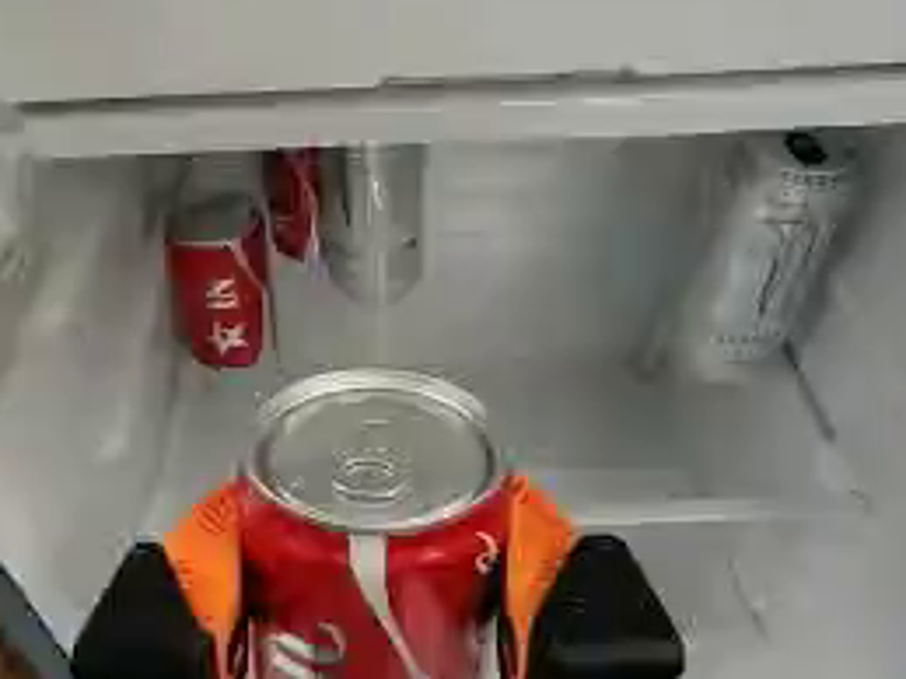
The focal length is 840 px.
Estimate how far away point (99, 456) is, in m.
0.377
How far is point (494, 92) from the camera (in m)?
0.257
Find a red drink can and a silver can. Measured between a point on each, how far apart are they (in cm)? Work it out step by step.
Red drink can: at (376, 495), depth ≈ 15.7 cm
Silver can: at (376, 180), depth ≈ 48.3 cm
Offset in the image plane ≈ 13.6 cm
Depth offset = 48.3 - 15.7 = 32.6 cm
Total distance = √(offset in the image plane² + depth offset²) = √(13.6² + 32.6²) = 35.3 cm
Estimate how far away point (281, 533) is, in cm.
15.3
